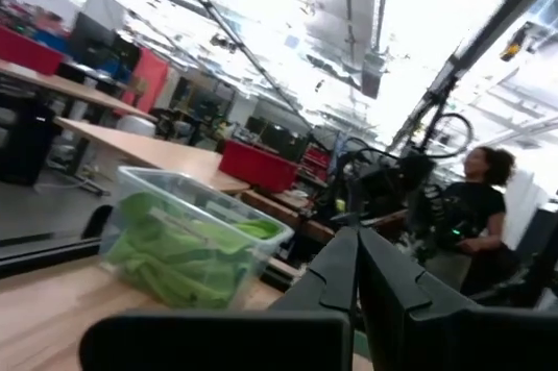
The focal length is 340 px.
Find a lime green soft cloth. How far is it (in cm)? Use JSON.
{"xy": [182, 256], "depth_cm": 48.0}
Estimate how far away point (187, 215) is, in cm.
46.4
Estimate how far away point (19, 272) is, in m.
0.40
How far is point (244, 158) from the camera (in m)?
2.13
